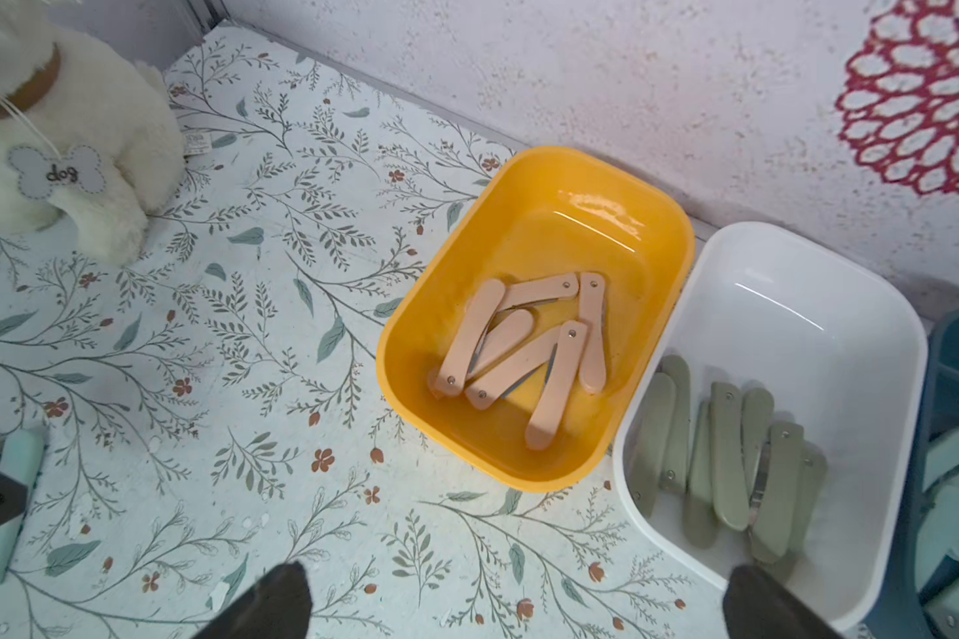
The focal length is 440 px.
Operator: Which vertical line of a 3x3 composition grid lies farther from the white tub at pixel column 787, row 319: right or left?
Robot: left
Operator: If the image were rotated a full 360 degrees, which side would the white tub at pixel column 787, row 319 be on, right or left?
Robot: right
